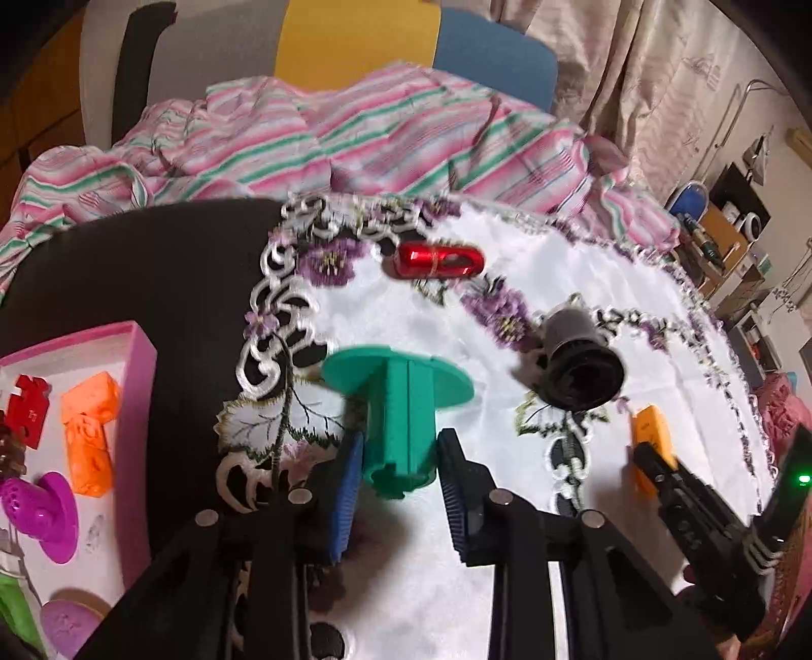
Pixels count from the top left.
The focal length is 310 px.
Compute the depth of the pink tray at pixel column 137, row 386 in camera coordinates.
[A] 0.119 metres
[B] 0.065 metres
A
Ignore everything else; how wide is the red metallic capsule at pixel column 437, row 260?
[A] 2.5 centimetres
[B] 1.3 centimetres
A
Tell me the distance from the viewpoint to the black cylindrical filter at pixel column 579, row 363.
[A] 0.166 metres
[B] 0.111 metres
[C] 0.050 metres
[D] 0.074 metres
A
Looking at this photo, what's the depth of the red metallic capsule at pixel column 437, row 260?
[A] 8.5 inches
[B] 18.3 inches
A
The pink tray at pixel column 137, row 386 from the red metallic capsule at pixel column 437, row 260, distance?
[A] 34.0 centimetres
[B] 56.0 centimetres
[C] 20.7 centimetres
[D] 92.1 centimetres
C
